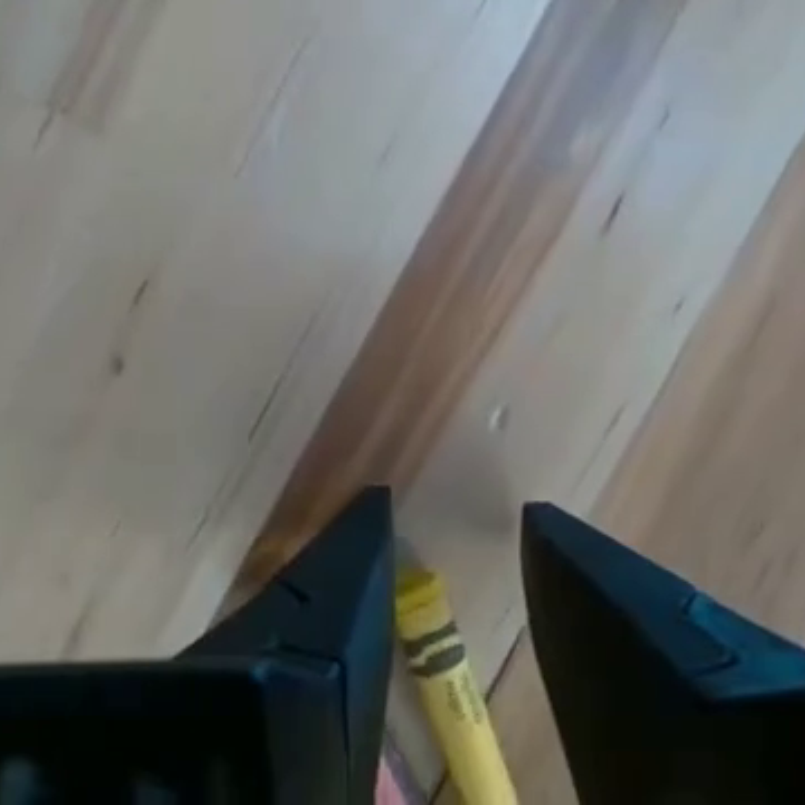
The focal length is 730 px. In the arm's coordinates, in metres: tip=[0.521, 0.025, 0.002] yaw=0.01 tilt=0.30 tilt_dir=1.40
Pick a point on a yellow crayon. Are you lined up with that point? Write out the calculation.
Yellow crayon: pixel (443, 667)
Going straight down, the gripper lands at: (469, 523)
Error right in the image ≈ -0.003 m
Error up in the image ≈ -0.023 m
Image right, in the arm's axes = (cos(yaw), sin(yaw)) = (cos(0.01), sin(0.01)) = (1.000, 0.010)
Image up, in the arm's axes = (-sin(yaw), cos(yaw)) = (-0.010, 1.000)
Move = error right * image right + error up * image up = -0.003 * (1.000, 0.010) + (-0.023) * (-0.010, 1.000) = (-0.003, -0.023) m
Target = tip + move = (0.521, 0.025) + (-0.003, -0.023) = (0.518, 0.002) m
Distance to move = sqrt((-0.003)^2 + (-0.023)^2) = 0.023 m
Lined up (within 0.02 m)? 0.023 >= 0.02, so no
